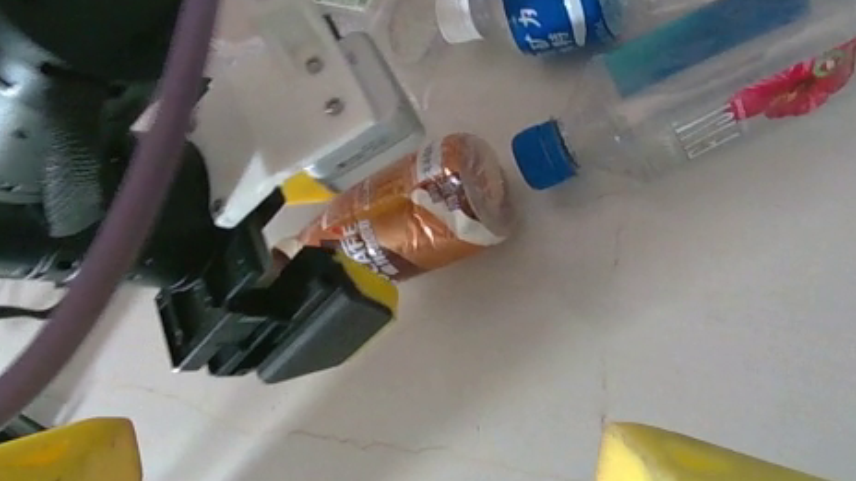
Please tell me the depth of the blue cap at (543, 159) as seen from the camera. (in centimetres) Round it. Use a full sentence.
Looking through the camera, the blue cap at (543, 159) is about 34 cm away.

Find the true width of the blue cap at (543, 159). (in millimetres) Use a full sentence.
Edge to edge, the blue cap at (543, 159) spans 24 mm.

